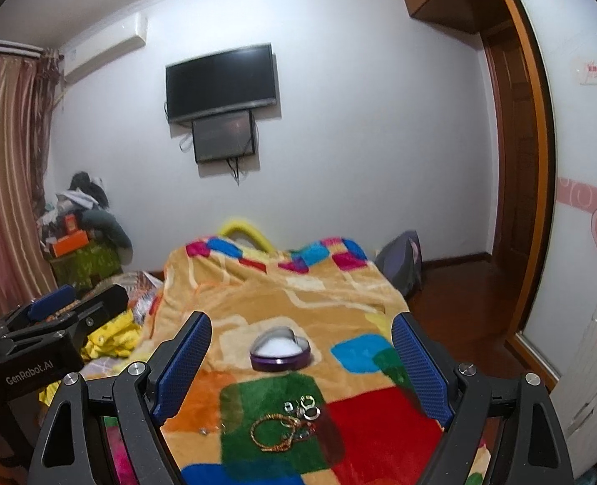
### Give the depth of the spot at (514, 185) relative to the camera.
1394 mm

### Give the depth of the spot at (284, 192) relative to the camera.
1652 mm

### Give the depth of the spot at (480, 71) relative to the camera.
1368 mm

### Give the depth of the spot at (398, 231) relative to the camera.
1769 mm

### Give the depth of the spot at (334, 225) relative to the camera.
1735 mm

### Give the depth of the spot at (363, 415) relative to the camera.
269 mm

